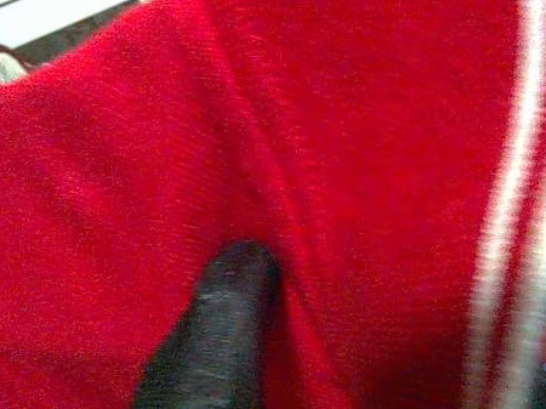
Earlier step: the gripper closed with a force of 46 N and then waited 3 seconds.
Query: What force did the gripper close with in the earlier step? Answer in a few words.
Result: 46 N
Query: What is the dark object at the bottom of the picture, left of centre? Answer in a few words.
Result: A black gripper finger
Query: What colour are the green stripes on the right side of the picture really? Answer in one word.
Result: White
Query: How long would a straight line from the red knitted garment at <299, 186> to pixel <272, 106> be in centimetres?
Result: 1.4 cm
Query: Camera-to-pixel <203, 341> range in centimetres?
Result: 6.9 cm
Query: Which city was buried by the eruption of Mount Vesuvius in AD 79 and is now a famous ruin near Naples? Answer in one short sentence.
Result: Pompeii was buried by the eruption of Mount Vesuvius.
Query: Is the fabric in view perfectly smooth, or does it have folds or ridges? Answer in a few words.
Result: It has folds or ridges.
